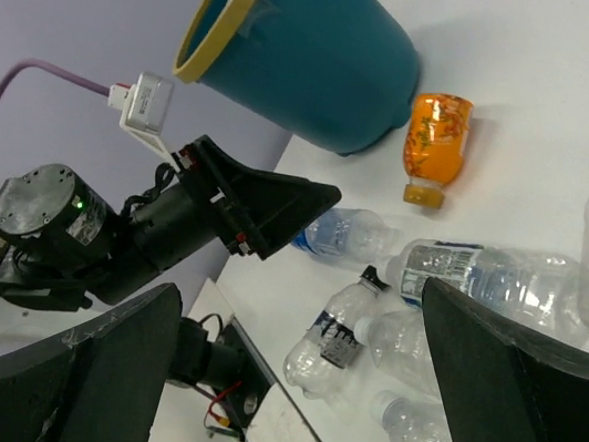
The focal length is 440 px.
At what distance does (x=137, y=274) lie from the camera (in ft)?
1.123

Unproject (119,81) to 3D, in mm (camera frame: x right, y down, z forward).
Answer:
(-302, -241, 772)

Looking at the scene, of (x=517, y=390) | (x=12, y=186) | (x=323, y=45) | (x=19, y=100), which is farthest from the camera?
(x=19, y=100)

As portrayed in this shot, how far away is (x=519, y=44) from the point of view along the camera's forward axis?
1.574 feet

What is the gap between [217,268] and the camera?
93.5 cm

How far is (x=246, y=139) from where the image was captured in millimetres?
889

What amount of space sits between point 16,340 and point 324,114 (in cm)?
46.8

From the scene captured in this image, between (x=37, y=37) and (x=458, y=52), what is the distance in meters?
0.641

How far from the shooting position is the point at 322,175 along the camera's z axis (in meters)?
0.722

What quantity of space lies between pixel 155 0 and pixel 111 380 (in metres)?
0.804

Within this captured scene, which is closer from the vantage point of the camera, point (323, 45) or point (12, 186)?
point (12, 186)

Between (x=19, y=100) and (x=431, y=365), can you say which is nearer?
(x=431, y=365)

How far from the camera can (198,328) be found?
2.055ft

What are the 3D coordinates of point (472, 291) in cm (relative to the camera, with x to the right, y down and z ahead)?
(13.6, 5.4, 32.6)

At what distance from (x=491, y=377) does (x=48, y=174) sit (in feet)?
0.987

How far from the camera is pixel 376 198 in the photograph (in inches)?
22.65

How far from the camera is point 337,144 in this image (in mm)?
622
